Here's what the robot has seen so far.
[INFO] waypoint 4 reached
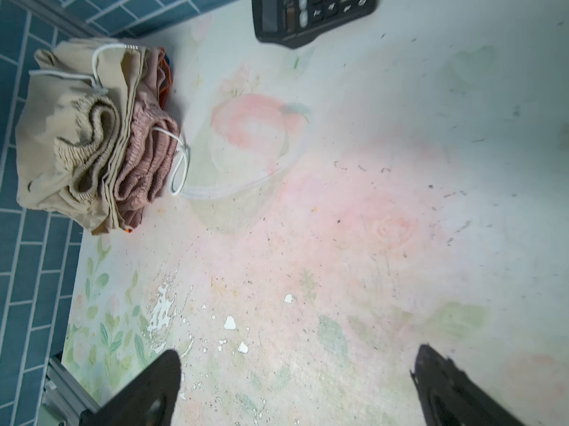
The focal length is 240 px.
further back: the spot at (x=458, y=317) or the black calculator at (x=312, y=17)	the black calculator at (x=312, y=17)
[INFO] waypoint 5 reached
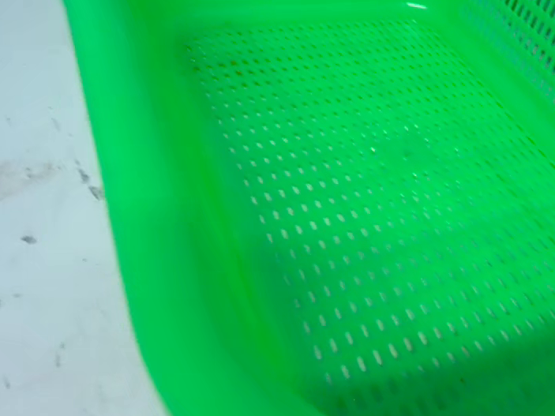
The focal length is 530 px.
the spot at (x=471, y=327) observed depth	21 cm
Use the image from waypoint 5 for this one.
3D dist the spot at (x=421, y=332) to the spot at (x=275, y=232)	8 cm
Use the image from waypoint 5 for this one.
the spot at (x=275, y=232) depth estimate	24 cm
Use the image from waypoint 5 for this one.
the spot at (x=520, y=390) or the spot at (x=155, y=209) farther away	the spot at (x=520, y=390)
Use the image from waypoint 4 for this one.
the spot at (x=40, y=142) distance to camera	45 cm
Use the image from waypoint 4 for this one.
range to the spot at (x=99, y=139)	39 cm
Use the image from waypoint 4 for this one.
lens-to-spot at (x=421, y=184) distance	23 cm
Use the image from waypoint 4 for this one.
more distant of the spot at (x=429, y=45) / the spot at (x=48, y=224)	the spot at (x=48, y=224)
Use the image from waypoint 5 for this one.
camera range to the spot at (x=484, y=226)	25 cm
